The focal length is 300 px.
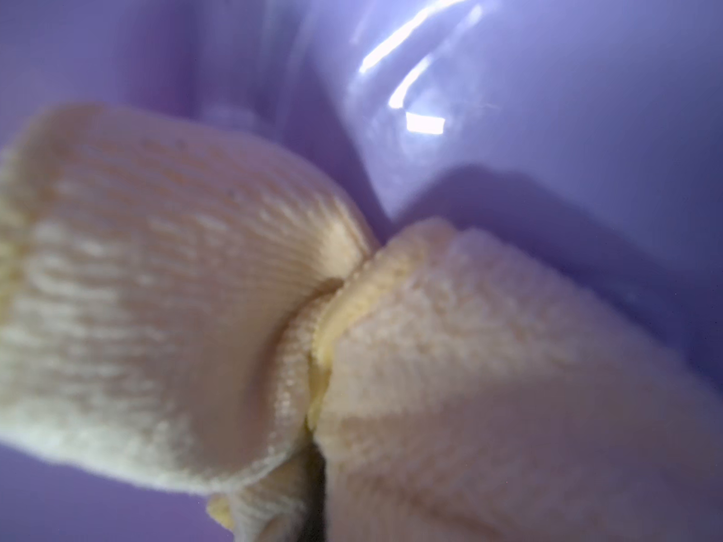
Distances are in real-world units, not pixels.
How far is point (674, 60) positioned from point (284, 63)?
6.6 cm

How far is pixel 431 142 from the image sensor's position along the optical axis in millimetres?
63

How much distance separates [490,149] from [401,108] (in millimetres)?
19

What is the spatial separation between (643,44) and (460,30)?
0.027 metres

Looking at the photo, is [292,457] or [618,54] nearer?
[618,54]

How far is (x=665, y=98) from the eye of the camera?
48 millimetres

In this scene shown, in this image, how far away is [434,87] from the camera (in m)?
0.058

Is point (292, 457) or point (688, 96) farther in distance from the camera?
point (292, 457)

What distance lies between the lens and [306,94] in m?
0.066

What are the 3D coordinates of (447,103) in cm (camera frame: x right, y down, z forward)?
(1.6, -3.0, 5.9)

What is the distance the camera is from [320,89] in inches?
2.54

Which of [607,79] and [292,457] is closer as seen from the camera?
[607,79]

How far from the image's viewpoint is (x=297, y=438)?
0.253 feet

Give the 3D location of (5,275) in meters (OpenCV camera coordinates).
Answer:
(-0.065, 0.001, 0.052)

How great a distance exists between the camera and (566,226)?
0.207 feet

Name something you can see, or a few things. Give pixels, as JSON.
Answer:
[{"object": "cloth", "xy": [139, 281]}]

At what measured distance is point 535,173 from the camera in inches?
2.34

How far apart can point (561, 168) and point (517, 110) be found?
0.013 meters
